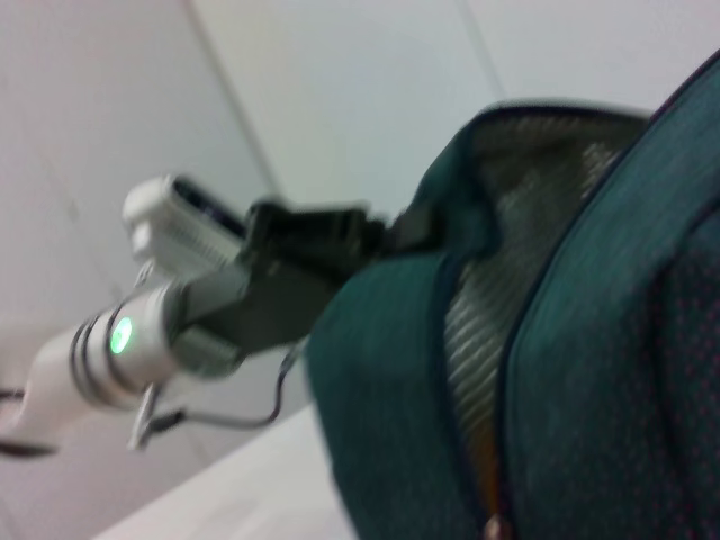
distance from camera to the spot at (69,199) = 124 centimetres
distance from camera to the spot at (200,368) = 34 centimetres
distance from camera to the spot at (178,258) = 39 centimetres
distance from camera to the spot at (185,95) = 126 centimetres
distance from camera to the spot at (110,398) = 37 centimetres
